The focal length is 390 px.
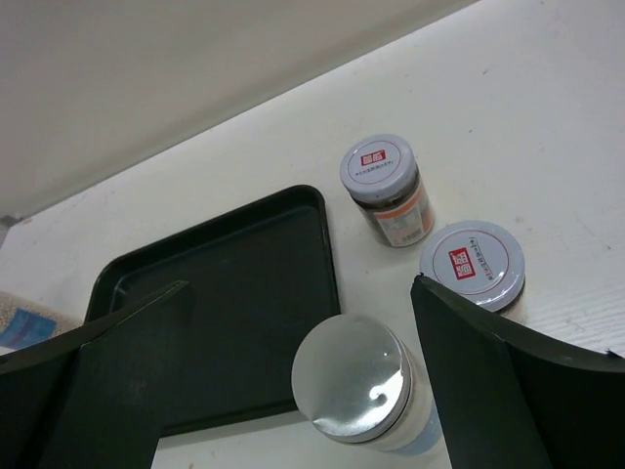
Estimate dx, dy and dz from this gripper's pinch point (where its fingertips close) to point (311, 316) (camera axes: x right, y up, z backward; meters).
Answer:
(0.002, -0.056, -0.223)

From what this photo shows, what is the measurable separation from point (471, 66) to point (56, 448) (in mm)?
508

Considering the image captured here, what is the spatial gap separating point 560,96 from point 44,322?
0.639 metres

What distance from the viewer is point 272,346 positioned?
0.374 metres

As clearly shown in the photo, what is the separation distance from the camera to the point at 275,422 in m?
0.334

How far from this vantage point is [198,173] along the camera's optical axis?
581mm

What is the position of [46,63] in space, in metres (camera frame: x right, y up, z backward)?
(-0.383, 0.249, -0.542)

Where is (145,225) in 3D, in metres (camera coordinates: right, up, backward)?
(-0.254, 0.019, -0.575)

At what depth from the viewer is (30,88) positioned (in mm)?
571

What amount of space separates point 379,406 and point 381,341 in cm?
2.8

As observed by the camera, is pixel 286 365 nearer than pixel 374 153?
No

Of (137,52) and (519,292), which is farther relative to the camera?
(137,52)

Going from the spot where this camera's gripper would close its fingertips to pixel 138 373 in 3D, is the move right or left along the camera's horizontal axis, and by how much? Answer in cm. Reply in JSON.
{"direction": "left", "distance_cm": 4.3}

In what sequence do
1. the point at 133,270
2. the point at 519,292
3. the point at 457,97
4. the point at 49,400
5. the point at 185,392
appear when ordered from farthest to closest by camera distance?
the point at 133,270 > the point at 457,97 > the point at 185,392 > the point at 519,292 > the point at 49,400

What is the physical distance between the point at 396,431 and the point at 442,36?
50.1 cm

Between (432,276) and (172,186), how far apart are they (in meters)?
0.474

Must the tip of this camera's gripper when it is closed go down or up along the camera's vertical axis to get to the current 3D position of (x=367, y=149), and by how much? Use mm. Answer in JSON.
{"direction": "up", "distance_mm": 93}

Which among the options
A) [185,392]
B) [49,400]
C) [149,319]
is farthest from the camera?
[185,392]

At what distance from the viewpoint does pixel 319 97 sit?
0.549 m

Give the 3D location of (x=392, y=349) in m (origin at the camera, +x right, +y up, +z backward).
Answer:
(0.035, -0.050, -0.172)

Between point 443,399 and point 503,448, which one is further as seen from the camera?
point 443,399

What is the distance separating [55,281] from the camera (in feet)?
1.985

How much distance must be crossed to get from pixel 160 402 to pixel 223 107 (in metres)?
0.599

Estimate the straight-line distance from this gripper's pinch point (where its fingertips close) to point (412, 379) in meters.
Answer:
0.072

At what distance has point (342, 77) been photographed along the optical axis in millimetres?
549

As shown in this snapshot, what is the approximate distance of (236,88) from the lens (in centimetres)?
61.3

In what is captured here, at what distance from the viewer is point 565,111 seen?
36.7cm
